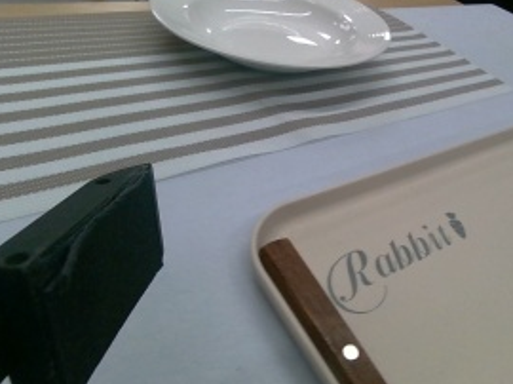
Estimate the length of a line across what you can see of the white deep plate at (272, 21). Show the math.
Physical size: about 20.1 cm
Edges: (151, 5), (388, 39)
Apparent size = sqrt((388 - 151)^2 + (39 - 5)^2) = 239 px
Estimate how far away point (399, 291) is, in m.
0.202
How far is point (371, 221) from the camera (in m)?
0.234
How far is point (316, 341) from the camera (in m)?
0.166
